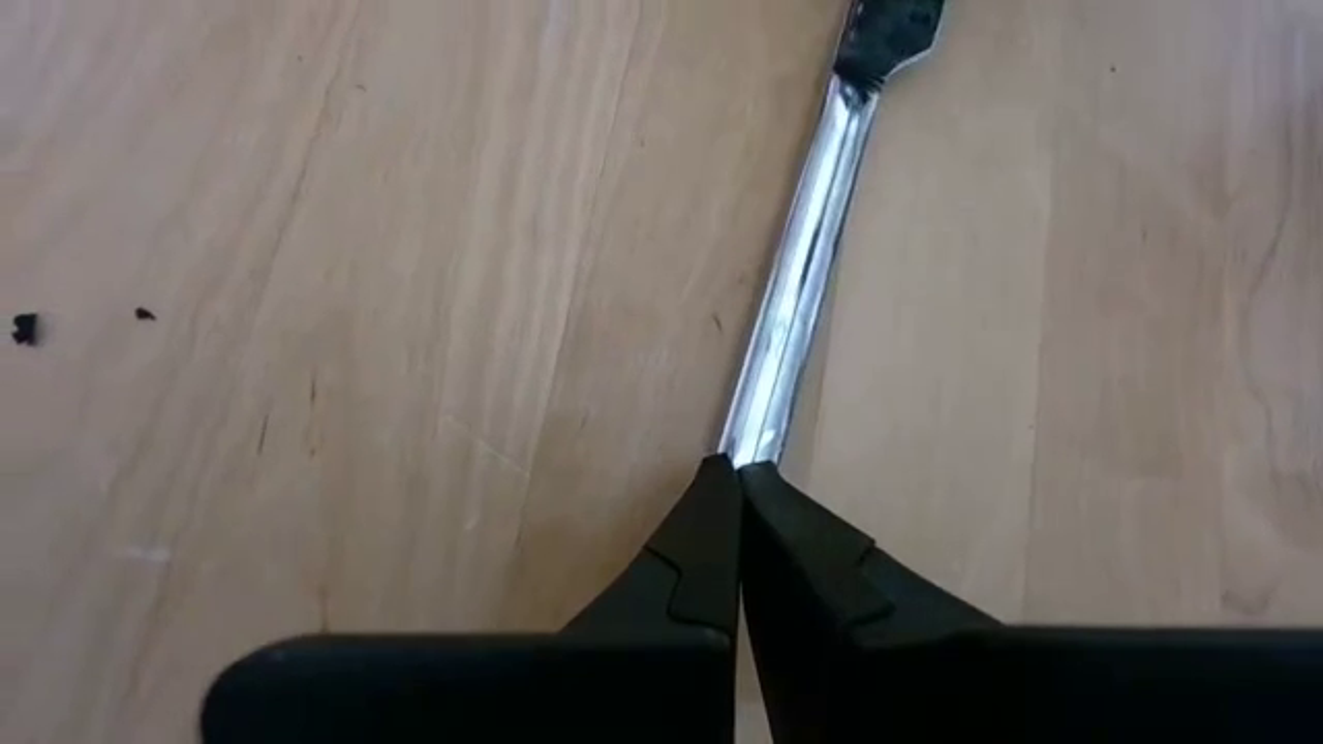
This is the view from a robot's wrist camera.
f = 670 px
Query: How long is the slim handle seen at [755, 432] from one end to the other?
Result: Around 0.061 metres, longest side.
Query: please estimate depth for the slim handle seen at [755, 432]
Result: Approximately 0.095 metres.
